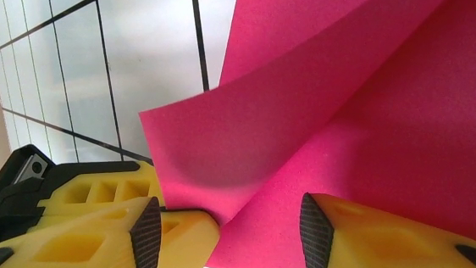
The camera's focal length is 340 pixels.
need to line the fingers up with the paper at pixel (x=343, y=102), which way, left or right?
right
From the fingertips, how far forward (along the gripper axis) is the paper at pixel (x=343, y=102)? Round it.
1 centimeter
